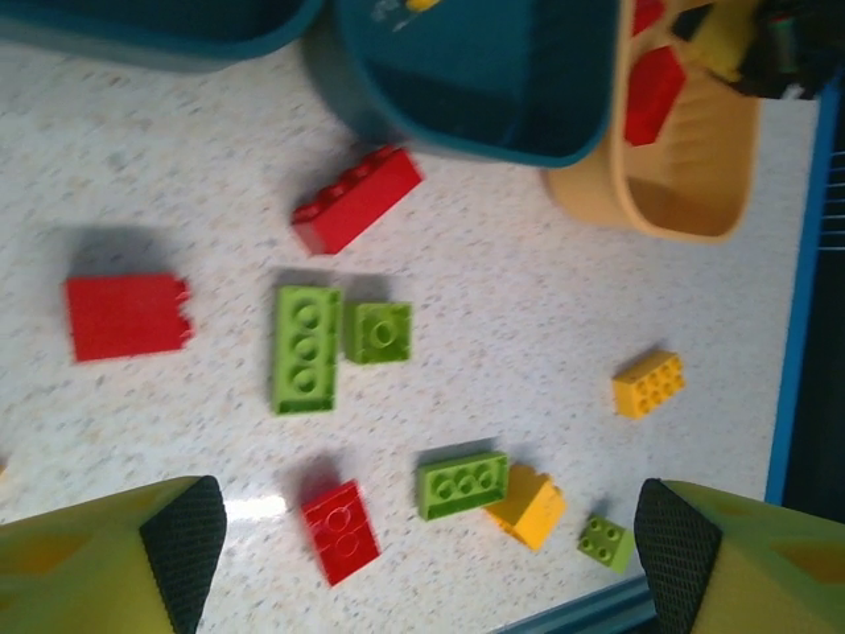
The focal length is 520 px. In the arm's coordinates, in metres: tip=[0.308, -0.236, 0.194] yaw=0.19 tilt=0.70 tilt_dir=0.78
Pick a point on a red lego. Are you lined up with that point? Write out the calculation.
Red lego: at (341, 211)
Going straight down, the gripper lands at: (210, 355)
Gap right in the image ~ 0.054 m
Gap up in the image ~ 0.067 m
Image right, in the arm's axes = (cos(yaw), sin(yaw)) = (cos(0.19), sin(0.19)) = (0.982, 0.189)
Image up, in the arm's axes = (-sin(yaw), cos(yaw)) = (-0.189, 0.982)
Move = gap right * image right + gap up * image up = 0.054 * (0.982, 0.189) + 0.067 * (-0.189, 0.982) = (0.040, 0.076) m
Target = tip + move = (0.308, -0.236) + (0.040, 0.076) = (0.348, -0.160) m
Length of the move = sqrt(0.040**2 + 0.076**2) = 0.086 m
Lined up (within 0.02 m)? 0.086 >= 0.02, so no
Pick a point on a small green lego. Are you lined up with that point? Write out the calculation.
Small green lego: at (470, 482)
Going straight down, the gripper lands at: (210, 355)
Gap right in the image ~ 0.151 m
Gap up in the image ~ -0.096 m
Image right, in the arm's axes = (cos(yaw), sin(yaw)) = (cos(0.19), sin(0.19)) = (0.982, 0.189)
Image up, in the arm's axes = (-sin(yaw), cos(yaw)) = (-0.189, 0.982)
Move = gap right * image right + gap up * image up = 0.151 * (0.982, 0.189) + (-0.096) * (-0.189, 0.982) = (0.166, -0.066) m
Target = tip + move = (0.308, -0.236) + (0.166, -0.066) = (0.474, -0.302) m
Length of the move = sqrt(0.166**2 + (-0.066)**2) = 0.179 m
Lined up (within 0.02 m)? 0.179 >= 0.02, so no
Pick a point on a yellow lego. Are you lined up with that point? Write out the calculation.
Yellow lego: at (532, 507)
Going straight down, the gripper lands at: (210, 355)
Gap right in the image ~ 0.183 m
Gap up in the image ~ -0.113 m
Image right, in the arm's axes = (cos(yaw), sin(yaw)) = (cos(0.19), sin(0.19)) = (0.982, 0.189)
Image up, in the arm's axes = (-sin(yaw), cos(yaw)) = (-0.189, 0.982)
Move = gap right * image right + gap up * image up = 0.183 * (0.982, 0.189) + (-0.113) * (-0.189, 0.982) = (0.201, -0.076) m
Target = tip + move = (0.308, -0.236) + (0.201, -0.076) = (0.509, -0.312) m
Length of the move = sqrt(0.201**2 + (-0.076)**2) = 0.215 m
Lined up (within 0.02 m)? 0.215 >= 0.02, so no
